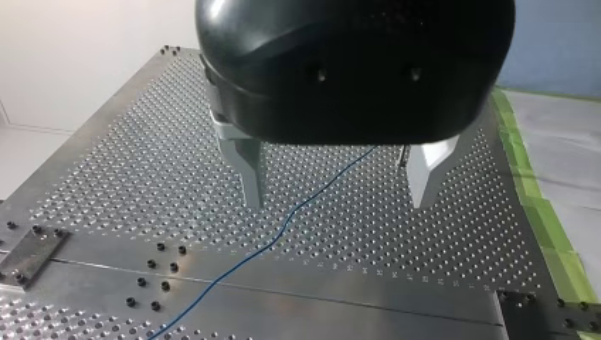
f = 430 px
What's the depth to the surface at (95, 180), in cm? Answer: 68.6 cm.
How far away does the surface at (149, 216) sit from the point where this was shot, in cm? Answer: 63.2 cm.
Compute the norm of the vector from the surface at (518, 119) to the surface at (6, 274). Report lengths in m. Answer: 0.952 m.
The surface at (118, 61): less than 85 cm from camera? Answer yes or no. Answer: No.
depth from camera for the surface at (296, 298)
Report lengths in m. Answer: 0.535 m.
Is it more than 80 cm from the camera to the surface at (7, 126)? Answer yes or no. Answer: Yes.
